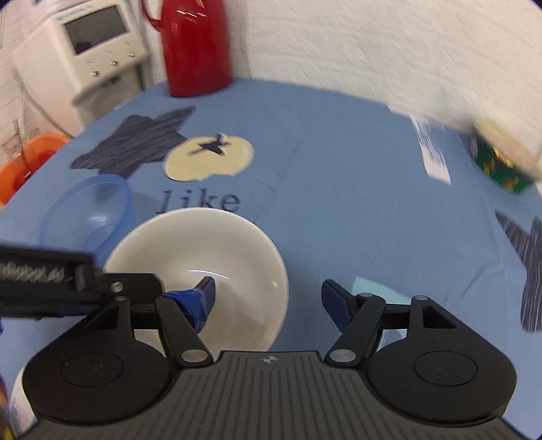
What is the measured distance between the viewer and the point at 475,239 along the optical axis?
0.205 metres

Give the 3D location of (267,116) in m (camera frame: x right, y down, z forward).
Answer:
(-0.004, -0.153, 0.352)

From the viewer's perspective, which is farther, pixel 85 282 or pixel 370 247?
pixel 370 247

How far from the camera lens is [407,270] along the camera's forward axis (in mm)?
186

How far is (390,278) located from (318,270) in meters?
0.060

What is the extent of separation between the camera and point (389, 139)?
32.1 centimetres

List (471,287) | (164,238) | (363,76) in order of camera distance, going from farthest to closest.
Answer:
(363,76) > (471,287) > (164,238)

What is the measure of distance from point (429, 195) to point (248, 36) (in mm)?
443

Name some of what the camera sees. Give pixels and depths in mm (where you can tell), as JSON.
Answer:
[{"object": "orange basin", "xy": [30, 156]}, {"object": "white appliance", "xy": [91, 50], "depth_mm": 345}, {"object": "red thermos", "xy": [194, 44], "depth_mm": 357}, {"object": "white bowl", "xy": [203, 244], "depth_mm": 156}, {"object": "clear blue bowl", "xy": [91, 210]}, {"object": "green tin", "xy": [501, 166]}]

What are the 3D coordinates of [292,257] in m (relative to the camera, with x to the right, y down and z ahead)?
(0.017, 0.029, 0.198)

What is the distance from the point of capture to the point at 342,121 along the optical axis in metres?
0.348

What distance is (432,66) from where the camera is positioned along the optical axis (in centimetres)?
31.5

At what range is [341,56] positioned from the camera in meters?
0.379

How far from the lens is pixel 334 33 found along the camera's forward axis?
1.151 feet

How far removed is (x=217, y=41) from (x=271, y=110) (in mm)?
183

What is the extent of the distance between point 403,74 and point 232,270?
0.441m

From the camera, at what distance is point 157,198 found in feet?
0.792

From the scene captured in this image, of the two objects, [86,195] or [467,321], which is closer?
[467,321]
